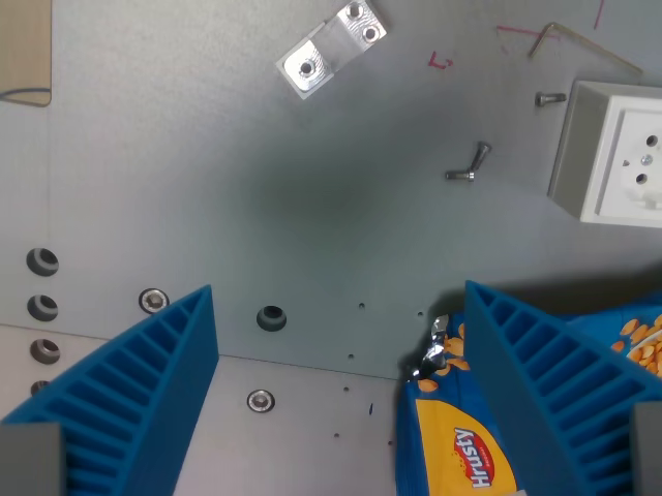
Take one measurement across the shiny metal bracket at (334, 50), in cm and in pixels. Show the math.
Physical span ≈ 2.0 cm
Endpoints: (316, 28), (345, 64)
Span in the image = √((345 − 316)² + (64 − 28)²) = 46 px
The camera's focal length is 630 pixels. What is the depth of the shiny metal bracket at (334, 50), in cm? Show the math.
Distance = focal length × physical span ÷ span in the image = 630 × 2.0 ÷ 46 = 27.4 cm
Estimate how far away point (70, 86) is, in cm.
29.2
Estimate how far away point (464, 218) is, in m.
0.322
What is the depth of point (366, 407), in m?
0.370
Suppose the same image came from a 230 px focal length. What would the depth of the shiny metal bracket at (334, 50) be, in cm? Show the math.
Distance = focal length × physical span ÷ span in the image = 230 × 2.0 ÷ 46 = 10.0 cm
